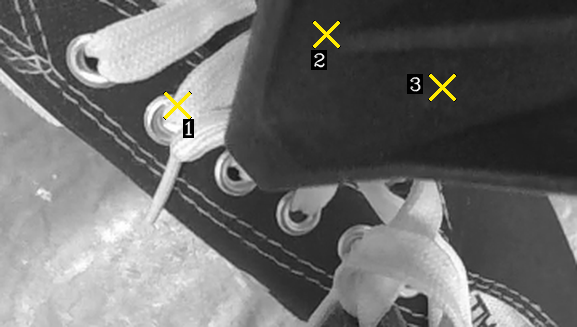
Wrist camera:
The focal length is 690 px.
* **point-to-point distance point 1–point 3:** 61mm
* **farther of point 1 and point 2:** point 1
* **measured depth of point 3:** 87mm
